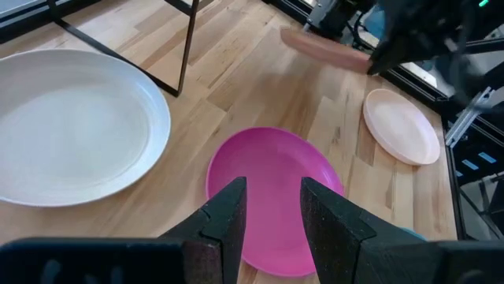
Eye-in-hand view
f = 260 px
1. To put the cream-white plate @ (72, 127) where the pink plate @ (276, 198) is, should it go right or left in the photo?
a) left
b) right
b)
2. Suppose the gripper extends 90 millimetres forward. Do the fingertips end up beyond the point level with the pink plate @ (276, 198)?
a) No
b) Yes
a)
